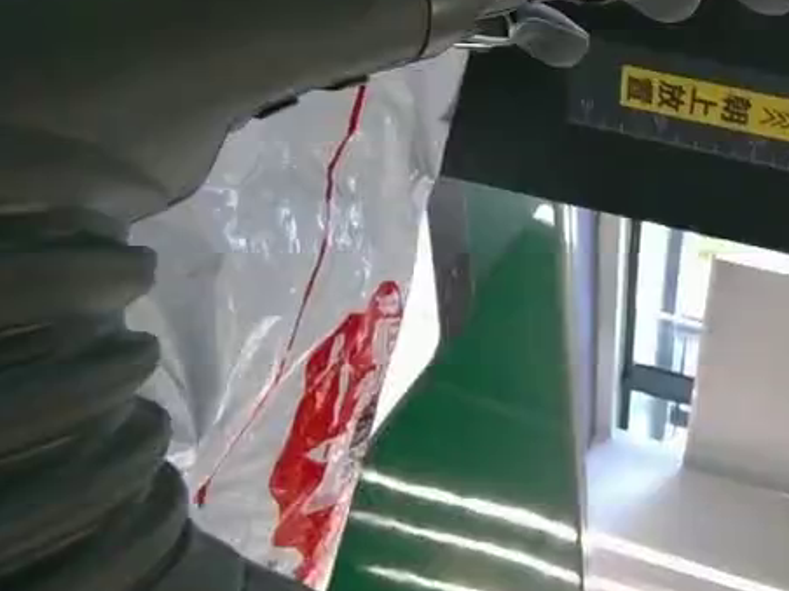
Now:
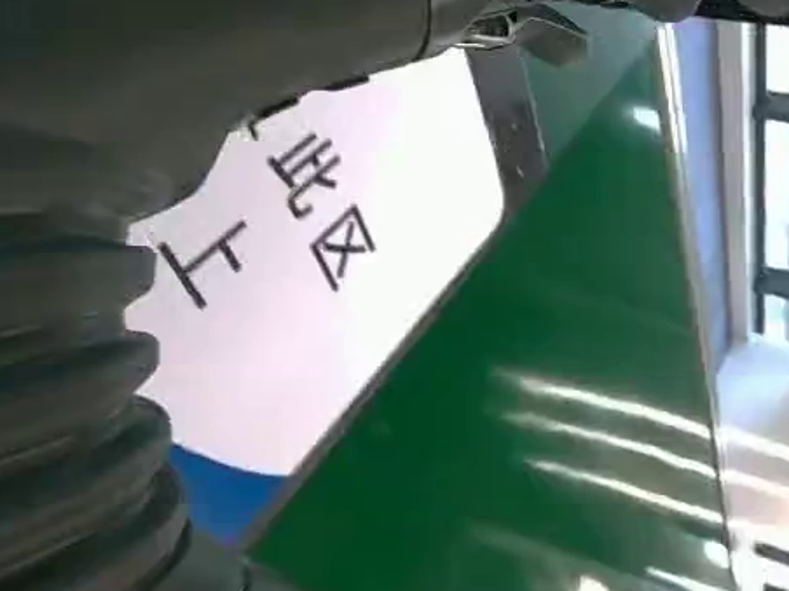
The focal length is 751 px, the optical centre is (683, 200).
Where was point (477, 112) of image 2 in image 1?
[429, 263]
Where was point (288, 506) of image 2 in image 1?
out of view
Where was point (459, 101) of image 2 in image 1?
[414, 254]
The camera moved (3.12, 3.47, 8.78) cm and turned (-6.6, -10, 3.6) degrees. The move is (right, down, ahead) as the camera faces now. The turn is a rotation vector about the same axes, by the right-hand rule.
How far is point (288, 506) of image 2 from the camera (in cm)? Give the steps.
Match in image 1: out of view, so can't triangulate
Depth ≈ 29.8 cm
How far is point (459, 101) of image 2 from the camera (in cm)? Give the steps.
Match in image 1: (414, 254)
Lens distortion: small
Without the rotation = (414, 254) rotated by (6.6, 10, -3.6) degrees = (556, 179)
Shift in x = 556 − 459 = 97 px
Pixels from centre = 556 − 683 = -127 px
Depth = (focal length × move right − pixels from centre × move ahead) ÷ shift = (751 × 3.12 − (-127) × 8.78) ÷ 97 = (2343.12 − (-1115.06)) ÷ 97 = 3458.18 ÷ 97 = 35.7 cm
